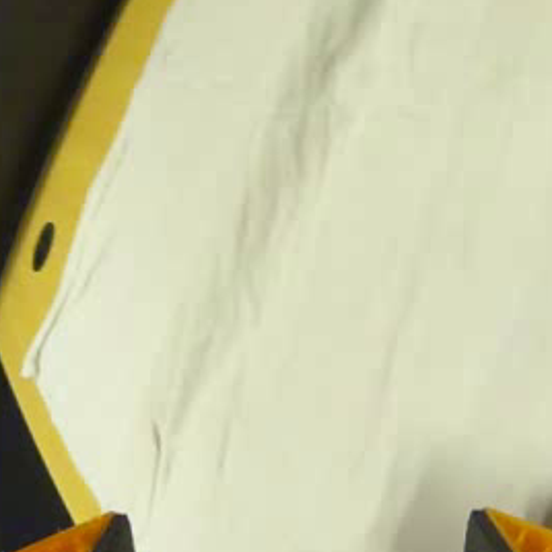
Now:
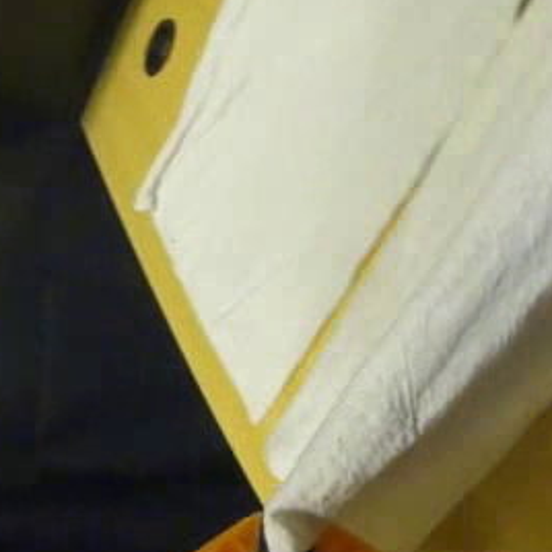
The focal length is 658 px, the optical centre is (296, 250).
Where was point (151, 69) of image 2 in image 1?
[37, 264]
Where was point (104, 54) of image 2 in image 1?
[5, 255]
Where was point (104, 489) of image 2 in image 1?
out of view
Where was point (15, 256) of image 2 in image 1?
out of view
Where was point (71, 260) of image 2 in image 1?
out of view
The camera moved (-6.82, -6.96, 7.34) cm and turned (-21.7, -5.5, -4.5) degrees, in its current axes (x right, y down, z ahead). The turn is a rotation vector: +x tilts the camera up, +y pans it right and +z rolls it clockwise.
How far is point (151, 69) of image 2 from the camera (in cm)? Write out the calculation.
Same point in image 1: (37, 264)
Lens distortion: too large to triangulate
Depth ≈ 54.1 cm
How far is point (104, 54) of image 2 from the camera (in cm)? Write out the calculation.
Same point in image 1: (5, 255)
Lens distortion: too large to triangulate
Depth ≈ 64.8 cm
